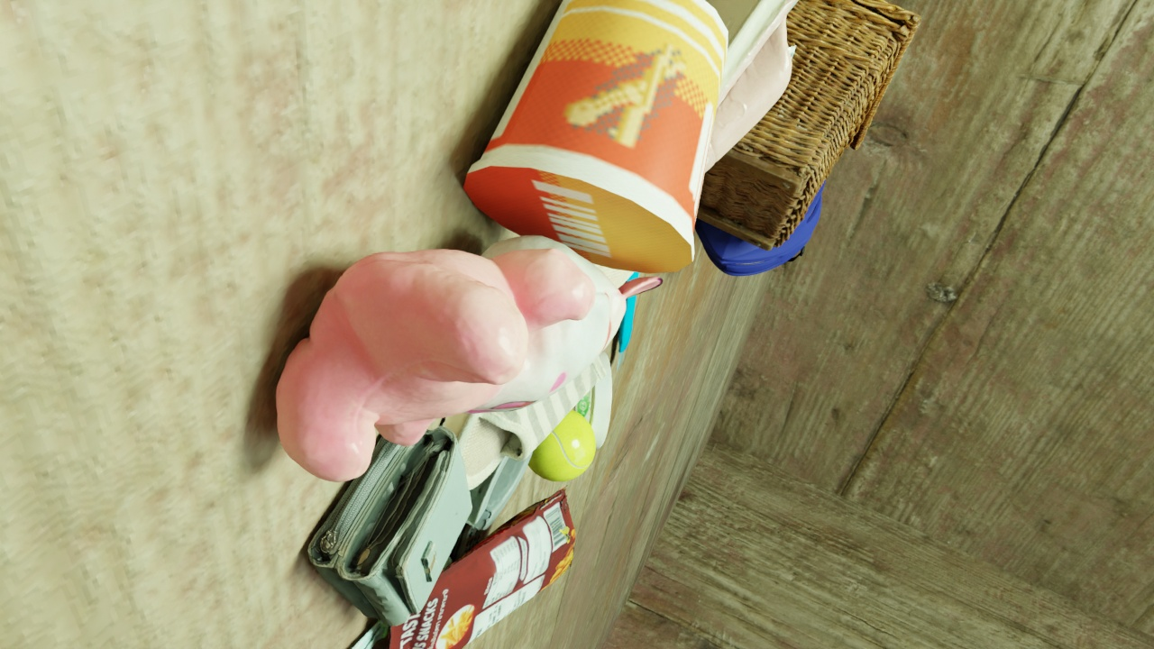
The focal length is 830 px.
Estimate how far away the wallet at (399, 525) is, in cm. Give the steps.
Edges: (454, 434), (341, 593)
Real span ≈ 11.7 cm
Span in the image = √((454 - 341)² + (593 - 434)²) = 195 px
Distance from the camera = focal length · real span / span in the image = 830 · 11.7 / 195 = 49.8 cm
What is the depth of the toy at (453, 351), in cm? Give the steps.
Edges: (282, 446), (584, 271)
Real span ≈ 17.3 cm
Span in the image = √((584 - 282)² + (446 - 271)²) = 349 px
Distance from the camera = focal length · real span / span in the image = 830 · 17.3 / 349 = 41.1 cm
